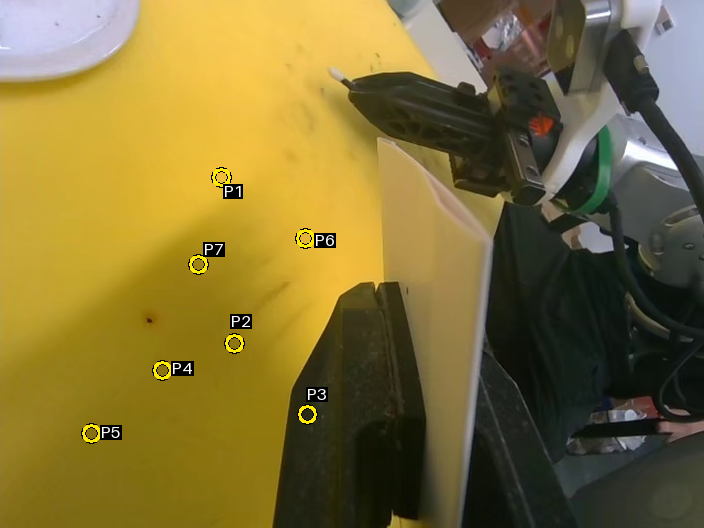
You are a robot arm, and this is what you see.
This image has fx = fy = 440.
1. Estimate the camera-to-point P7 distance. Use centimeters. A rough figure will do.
13 centimetres
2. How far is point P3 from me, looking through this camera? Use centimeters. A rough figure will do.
6 centimetres
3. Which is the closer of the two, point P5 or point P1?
point P5
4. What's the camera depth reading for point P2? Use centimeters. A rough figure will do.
13 centimetres
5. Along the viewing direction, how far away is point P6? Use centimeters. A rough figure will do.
17 centimetres
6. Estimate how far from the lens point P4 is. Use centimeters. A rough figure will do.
11 centimetres
